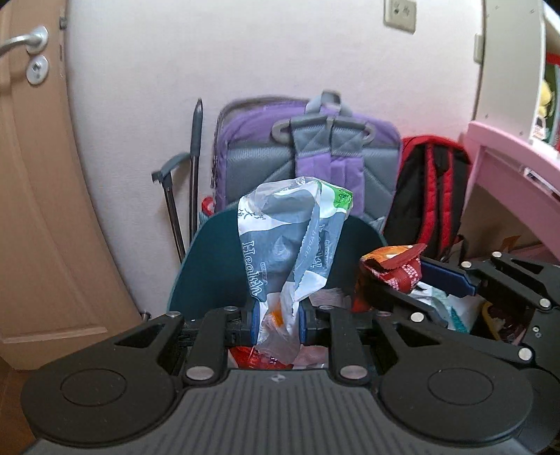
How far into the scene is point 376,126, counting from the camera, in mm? 330 mm
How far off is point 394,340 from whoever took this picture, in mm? 70 mm
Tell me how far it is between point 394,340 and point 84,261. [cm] 65 cm
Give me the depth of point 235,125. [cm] 31 cm
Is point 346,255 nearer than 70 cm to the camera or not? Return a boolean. True
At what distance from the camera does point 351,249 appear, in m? 0.34 m
